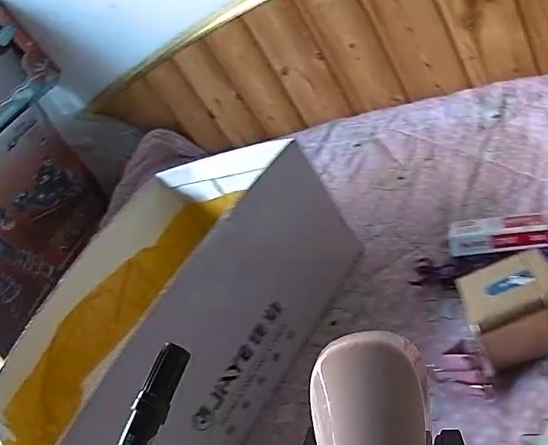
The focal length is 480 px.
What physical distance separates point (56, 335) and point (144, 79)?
1.882 feet

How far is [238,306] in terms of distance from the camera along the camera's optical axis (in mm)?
315

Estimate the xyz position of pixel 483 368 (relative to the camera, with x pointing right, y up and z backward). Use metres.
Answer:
(0.112, -0.077, -0.228)

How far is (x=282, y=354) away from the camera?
34.3 centimetres

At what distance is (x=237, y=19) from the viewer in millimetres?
671

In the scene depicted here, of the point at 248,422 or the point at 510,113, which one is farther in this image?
the point at 510,113

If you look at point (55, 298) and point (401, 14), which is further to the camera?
point (401, 14)

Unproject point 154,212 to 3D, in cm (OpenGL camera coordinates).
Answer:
(-13.4, 1.5, -51.9)

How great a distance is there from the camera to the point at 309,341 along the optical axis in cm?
35.9

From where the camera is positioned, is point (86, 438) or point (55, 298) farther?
point (55, 298)

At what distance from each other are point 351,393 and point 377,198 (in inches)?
15.37

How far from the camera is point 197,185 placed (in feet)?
1.589

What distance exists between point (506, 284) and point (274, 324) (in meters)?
0.168

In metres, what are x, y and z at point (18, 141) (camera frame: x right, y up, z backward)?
(-0.558, 0.197, -0.920)

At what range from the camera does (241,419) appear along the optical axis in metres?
0.313

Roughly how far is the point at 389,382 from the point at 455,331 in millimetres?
221

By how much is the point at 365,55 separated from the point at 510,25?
198mm

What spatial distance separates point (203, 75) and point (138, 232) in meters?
0.379

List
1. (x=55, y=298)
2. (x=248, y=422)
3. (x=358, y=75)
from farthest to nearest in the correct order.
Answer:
(x=358, y=75)
(x=55, y=298)
(x=248, y=422)

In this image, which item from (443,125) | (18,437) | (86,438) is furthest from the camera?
(443,125)

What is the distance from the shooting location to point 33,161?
3.103ft

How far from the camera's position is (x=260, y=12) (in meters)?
0.642

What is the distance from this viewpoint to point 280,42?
2.173ft
